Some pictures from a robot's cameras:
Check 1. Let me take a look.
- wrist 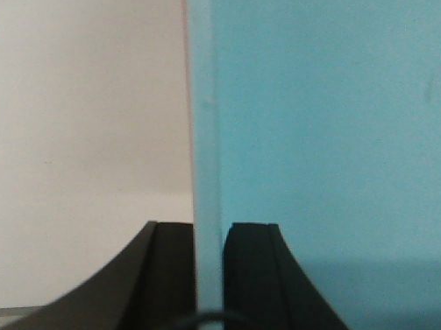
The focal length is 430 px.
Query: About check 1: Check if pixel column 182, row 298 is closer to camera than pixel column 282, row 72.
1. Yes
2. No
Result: 1
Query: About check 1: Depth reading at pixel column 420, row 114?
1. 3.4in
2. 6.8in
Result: 2
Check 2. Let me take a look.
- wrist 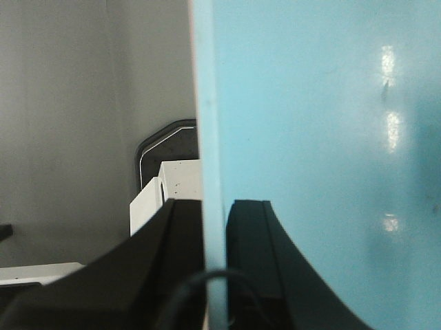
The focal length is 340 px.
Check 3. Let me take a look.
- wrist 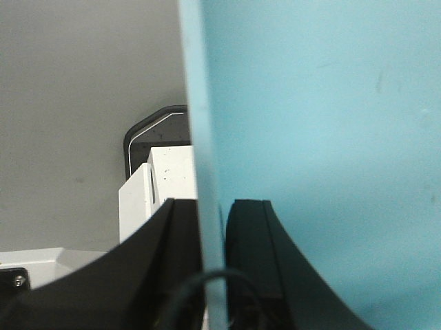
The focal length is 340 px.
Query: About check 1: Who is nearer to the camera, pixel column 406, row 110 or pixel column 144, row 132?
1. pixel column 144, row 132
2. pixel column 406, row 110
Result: 2
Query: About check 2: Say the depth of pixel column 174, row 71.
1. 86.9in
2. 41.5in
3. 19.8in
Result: 2
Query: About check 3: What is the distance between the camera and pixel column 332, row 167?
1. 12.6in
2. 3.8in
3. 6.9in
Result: 3
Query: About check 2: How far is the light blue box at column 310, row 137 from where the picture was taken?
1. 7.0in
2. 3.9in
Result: 1
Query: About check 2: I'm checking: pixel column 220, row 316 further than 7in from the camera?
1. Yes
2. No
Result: 2
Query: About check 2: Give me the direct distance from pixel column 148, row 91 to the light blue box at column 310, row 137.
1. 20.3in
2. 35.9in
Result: 2
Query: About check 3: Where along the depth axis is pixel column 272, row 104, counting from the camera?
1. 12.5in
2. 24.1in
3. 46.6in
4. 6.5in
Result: 4
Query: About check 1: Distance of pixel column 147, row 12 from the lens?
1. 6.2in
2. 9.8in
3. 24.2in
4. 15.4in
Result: 2
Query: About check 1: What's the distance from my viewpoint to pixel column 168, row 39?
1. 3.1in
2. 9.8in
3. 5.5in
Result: 2
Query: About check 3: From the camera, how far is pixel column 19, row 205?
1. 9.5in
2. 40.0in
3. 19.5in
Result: 2
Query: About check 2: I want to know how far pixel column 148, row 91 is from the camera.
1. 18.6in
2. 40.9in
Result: 2
